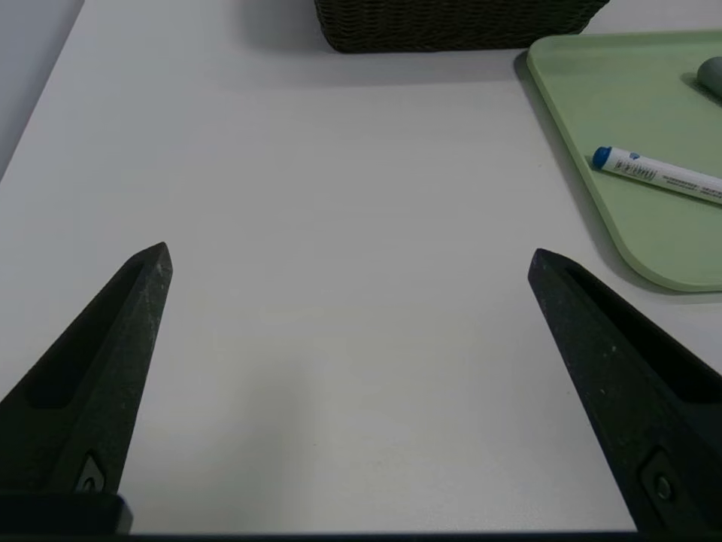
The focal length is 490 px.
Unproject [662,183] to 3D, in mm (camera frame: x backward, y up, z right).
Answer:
(-353, 60, 206)

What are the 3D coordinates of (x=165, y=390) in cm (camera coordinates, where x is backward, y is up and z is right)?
(-25.5, -6.5, -10.7)

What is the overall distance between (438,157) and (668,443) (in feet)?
1.03

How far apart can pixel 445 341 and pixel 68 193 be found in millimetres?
282

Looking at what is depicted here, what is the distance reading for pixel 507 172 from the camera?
1.202ft

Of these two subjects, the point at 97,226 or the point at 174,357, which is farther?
the point at 97,226

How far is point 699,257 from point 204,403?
31.5 centimetres

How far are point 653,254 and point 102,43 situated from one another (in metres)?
0.50

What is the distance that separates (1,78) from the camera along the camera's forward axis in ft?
1.17

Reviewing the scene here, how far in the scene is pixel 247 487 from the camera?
230 millimetres

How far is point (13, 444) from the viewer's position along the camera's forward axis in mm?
63

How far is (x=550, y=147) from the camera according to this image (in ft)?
1.26

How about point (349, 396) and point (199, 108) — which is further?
point (199, 108)

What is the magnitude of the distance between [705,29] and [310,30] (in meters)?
0.36

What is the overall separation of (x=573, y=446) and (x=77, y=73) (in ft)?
1.57

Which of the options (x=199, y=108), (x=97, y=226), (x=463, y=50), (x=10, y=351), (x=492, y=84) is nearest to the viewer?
(x=10, y=351)

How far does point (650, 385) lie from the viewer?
3.28 inches

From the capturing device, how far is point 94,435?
0.07m

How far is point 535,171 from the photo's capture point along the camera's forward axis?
0.37 m

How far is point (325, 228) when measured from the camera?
12.84 inches

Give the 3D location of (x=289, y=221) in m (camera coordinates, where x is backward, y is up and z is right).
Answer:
(-0.328, 0.033, -0.049)

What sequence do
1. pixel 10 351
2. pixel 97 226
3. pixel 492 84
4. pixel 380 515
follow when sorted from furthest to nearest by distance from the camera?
pixel 492 84 > pixel 97 226 > pixel 10 351 > pixel 380 515

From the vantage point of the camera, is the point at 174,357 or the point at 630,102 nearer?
the point at 174,357
